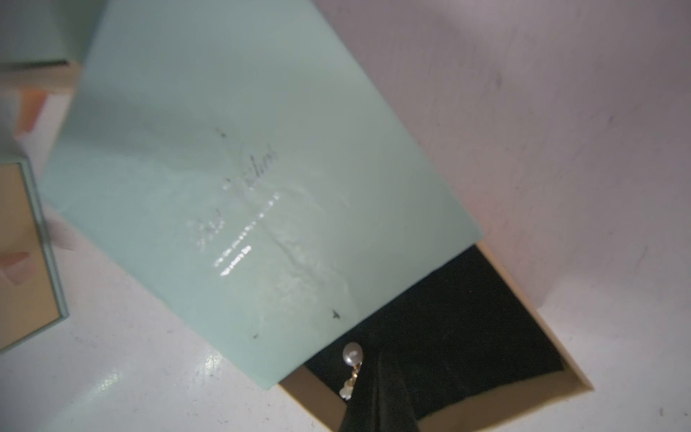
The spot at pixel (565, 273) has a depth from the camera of 9.8 centimetres.
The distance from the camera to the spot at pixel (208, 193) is 7.0 centimetres.
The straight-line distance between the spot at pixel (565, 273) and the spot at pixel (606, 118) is 5.5 centimetres.
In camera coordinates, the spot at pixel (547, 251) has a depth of 9.6 centimetres.
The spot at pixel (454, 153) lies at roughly 8.9 centimetres from the camera.
